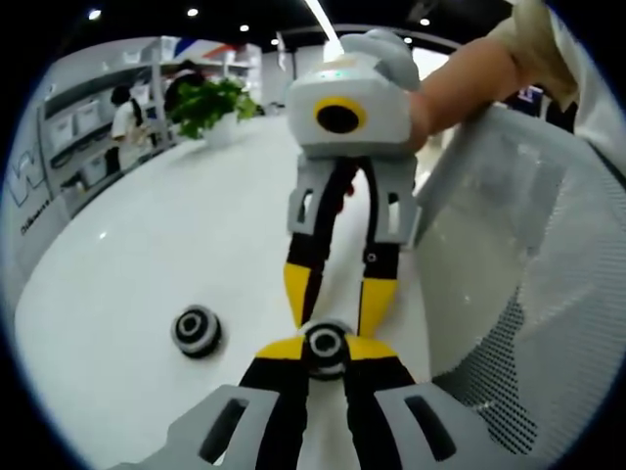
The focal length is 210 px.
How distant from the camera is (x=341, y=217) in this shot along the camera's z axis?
26.5 centimetres

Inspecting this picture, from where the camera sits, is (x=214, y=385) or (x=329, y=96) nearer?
(x=329, y=96)

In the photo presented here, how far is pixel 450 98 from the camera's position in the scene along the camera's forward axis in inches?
5.83

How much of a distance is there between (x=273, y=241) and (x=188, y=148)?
0.97 m

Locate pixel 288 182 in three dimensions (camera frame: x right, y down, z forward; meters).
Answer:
(-0.056, -0.104, 0.358)

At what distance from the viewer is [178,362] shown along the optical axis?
0.387ft

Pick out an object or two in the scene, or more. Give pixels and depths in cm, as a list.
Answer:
- wheel (325, 347): 12.4 cm

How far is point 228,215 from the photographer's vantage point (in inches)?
11.04

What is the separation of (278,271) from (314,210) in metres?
0.08

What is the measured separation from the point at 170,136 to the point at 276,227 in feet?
8.61

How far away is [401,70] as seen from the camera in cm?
8.0

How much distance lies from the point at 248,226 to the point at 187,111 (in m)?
0.63

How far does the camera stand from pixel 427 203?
244 mm

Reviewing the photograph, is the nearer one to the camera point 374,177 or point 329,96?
point 329,96

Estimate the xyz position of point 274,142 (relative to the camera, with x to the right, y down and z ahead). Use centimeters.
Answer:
(-15.2, -32.9, 63.1)

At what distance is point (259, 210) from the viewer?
11.35 inches

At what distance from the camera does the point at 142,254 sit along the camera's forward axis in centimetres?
22.0

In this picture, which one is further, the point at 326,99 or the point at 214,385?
the point at 214,385
